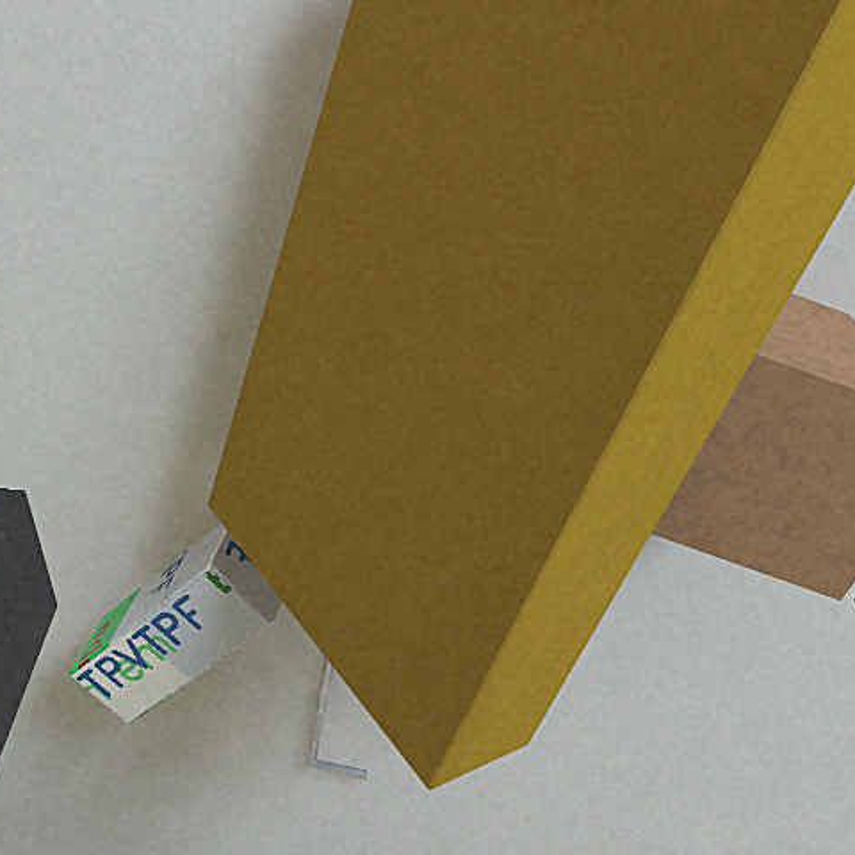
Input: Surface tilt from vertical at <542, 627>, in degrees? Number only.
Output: 45
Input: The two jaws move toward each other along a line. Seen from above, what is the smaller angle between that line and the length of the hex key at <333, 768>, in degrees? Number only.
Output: 80
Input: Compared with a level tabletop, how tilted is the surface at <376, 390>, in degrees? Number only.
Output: 45
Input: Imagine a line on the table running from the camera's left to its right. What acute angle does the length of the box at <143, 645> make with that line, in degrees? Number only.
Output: 41
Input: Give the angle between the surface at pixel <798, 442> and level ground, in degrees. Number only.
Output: 0
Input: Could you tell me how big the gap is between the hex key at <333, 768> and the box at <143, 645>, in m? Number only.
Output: 0.026
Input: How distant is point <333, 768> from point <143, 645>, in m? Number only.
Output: 0.089
